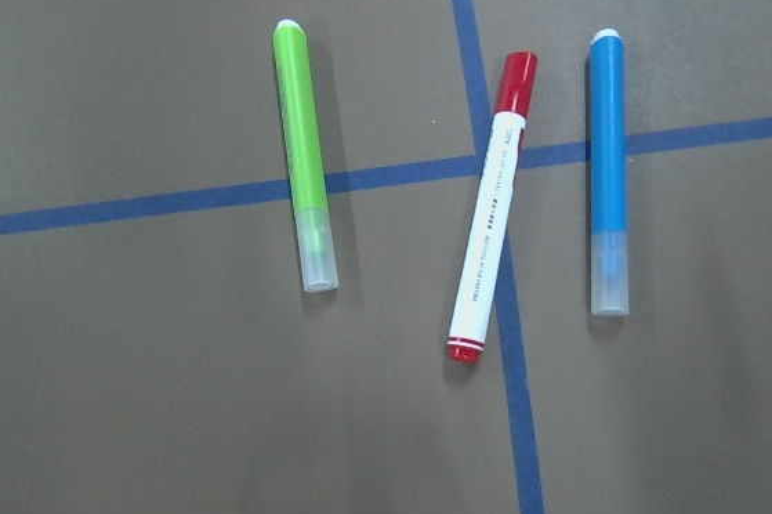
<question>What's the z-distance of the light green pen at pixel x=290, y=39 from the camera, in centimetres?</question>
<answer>about 30.3 cm</answer>
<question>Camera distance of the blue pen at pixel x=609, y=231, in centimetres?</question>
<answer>about 27.3 cm</answer>
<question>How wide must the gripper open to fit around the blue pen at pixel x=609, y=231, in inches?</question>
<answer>about 0.6 in</answer>
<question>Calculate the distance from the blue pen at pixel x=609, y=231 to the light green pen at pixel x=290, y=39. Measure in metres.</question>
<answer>about 0.173 m</answer>
